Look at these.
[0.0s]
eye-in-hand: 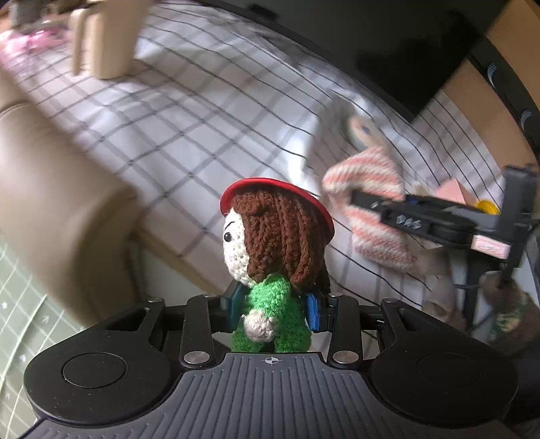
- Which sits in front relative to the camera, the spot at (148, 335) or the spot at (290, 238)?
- the spot at (148, 335)
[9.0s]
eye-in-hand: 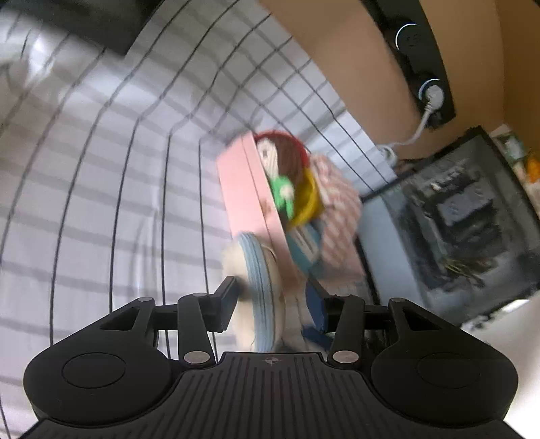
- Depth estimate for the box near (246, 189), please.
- The box near (246, 189) sits about 28.2 cm away.
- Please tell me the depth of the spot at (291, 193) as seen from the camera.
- Estimated at 25.8 cm.
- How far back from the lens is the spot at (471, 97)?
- 39.4 cm, roughly.
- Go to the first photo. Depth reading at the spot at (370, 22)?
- The camera is 30.9 cm from the spot at (370, 22).
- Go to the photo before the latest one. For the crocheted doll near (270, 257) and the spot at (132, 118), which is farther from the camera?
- The farther one is the spot at (132, 118).
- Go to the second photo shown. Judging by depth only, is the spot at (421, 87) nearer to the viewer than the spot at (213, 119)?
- No
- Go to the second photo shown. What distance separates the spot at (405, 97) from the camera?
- 41.4 cm, roughly.
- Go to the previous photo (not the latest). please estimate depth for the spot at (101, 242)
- Close to 11.4 cm.
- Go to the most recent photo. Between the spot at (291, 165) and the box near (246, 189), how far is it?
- Approximately 5.7 cm.
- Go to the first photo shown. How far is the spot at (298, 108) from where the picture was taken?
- 30.9 cm from the camera.
